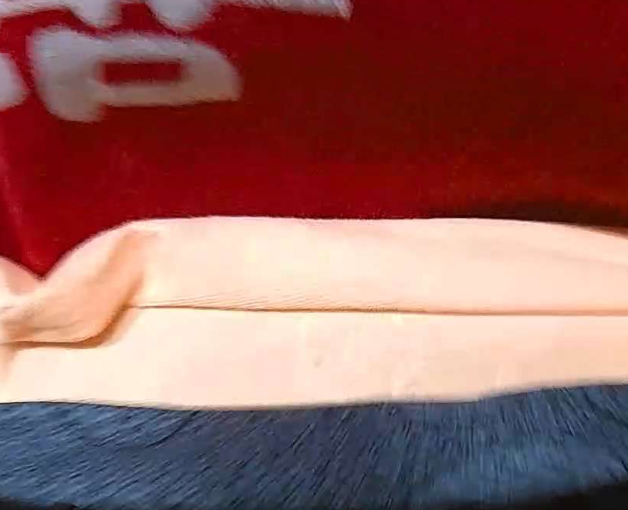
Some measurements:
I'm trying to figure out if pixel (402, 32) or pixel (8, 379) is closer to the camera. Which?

Pixel (402, 32) is closest.

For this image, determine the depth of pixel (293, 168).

Close to 161 millimetres.

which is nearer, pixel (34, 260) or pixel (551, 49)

Pretty sure it's pixel (551, 49).

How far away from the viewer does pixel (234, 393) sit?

Estimated at 163 millimetres.

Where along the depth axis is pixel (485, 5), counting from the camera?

Approximately 107 millimetres.

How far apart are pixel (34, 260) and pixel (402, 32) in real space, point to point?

They're about 169 millimetres apart.

